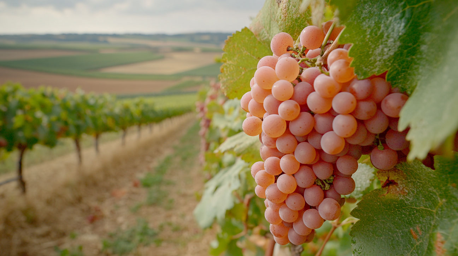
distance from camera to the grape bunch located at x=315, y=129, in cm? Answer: 21 cm
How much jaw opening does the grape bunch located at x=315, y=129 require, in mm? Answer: 108 mm
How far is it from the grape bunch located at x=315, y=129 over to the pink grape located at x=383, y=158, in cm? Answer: 4 cm
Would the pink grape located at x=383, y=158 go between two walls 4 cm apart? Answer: Yep
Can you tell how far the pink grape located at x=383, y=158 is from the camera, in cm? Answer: 20 cm
